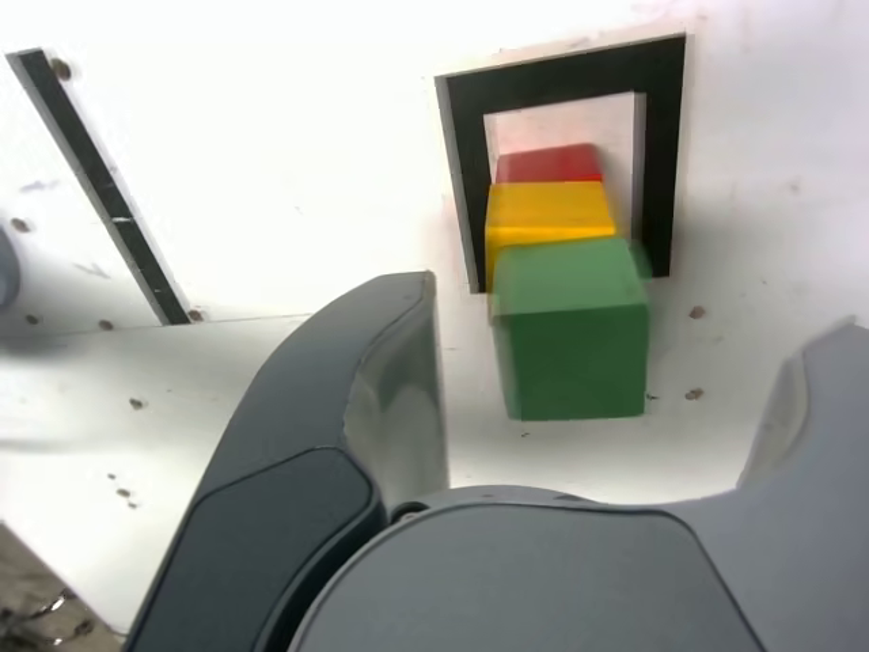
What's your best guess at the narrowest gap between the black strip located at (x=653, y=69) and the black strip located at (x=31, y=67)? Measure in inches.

6.7 inches

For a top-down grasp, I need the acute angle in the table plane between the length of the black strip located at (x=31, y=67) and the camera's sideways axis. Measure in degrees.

78 degrees

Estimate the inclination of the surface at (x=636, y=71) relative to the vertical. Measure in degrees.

89 degrees

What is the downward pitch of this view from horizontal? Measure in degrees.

54 degrees

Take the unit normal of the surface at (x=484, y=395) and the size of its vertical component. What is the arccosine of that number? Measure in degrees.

0 degrees

